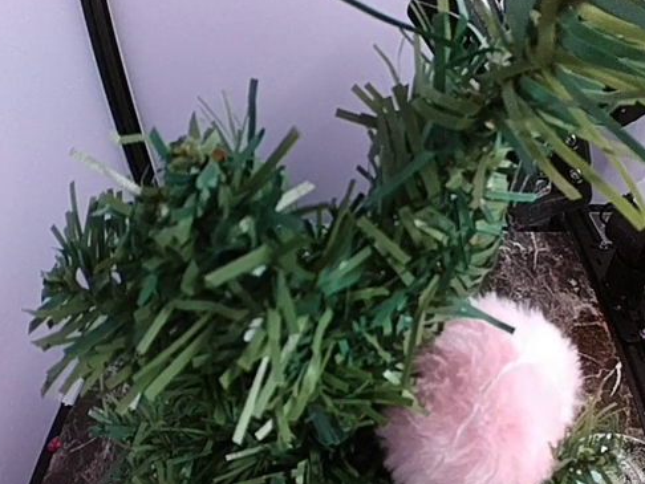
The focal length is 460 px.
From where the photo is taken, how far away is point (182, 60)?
2.151 ft

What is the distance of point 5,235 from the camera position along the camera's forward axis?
455 millimetres

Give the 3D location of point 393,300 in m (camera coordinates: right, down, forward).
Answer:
(0.014, 0.012, 0.090)

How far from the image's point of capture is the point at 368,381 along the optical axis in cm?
9.5

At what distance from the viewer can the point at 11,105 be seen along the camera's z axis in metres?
0.456

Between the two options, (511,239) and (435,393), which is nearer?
(435,393)

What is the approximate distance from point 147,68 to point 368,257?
0.715 metres

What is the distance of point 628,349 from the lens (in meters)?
0.484

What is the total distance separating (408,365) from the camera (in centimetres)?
9.9

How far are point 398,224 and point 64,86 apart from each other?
0.654 m

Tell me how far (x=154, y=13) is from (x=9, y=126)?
0.929 ft

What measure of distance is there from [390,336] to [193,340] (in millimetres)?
43

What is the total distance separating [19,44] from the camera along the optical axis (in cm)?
45.4

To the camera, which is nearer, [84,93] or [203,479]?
[203,479]

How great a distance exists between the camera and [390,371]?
0.099 meters

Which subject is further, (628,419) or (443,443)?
(628,419)

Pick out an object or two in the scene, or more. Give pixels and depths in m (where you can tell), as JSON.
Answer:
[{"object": "needles", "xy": [270, 348]}, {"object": "pom-pom", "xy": [489, 407], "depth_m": 0.095}]

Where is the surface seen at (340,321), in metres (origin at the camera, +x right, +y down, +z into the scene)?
(0.004, 0.016, 0.090)
